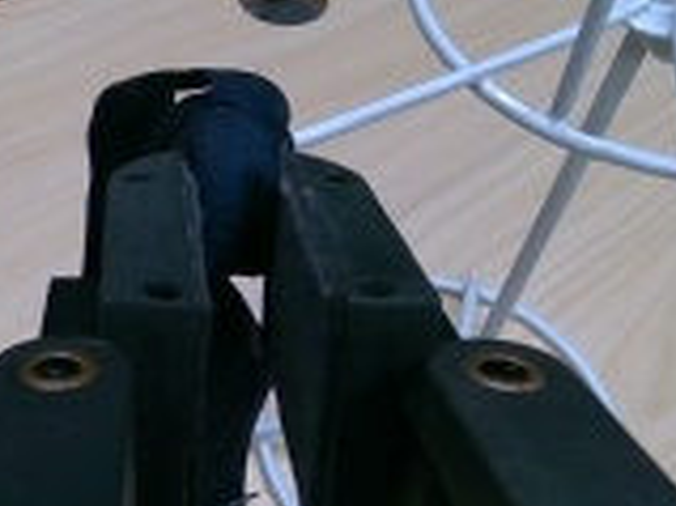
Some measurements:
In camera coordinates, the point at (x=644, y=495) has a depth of 6.8 centimetres.
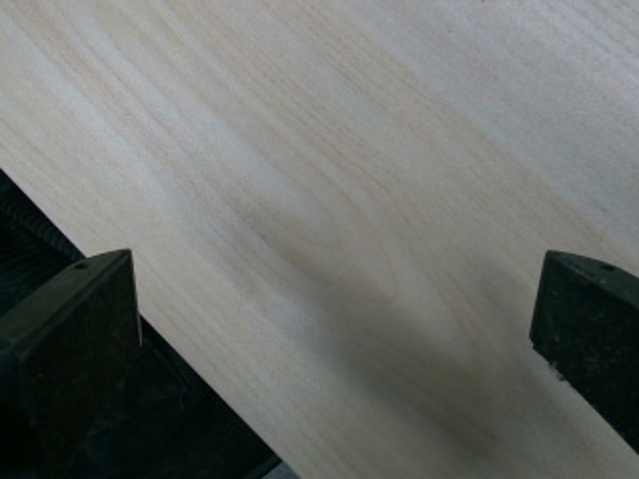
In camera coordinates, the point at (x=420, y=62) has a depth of 11.6 centimetres.
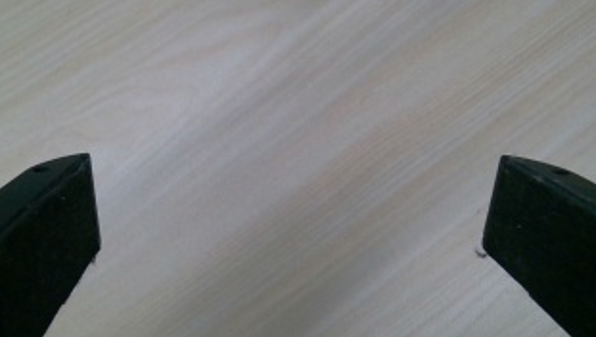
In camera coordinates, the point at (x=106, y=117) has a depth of 20.3 centimetres.
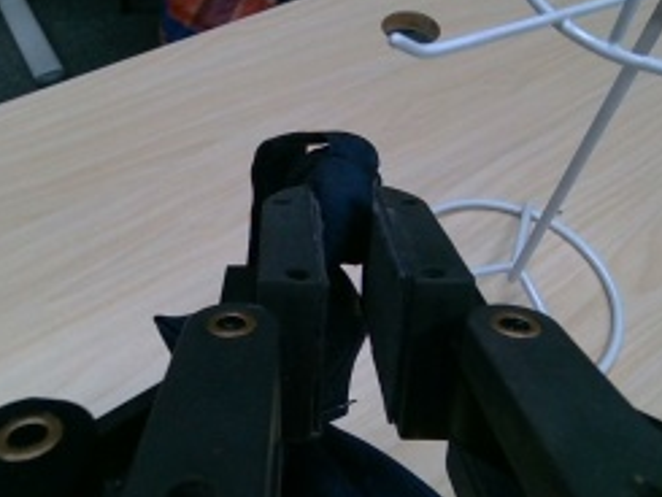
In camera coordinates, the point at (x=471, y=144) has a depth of 42.7 centimetres.
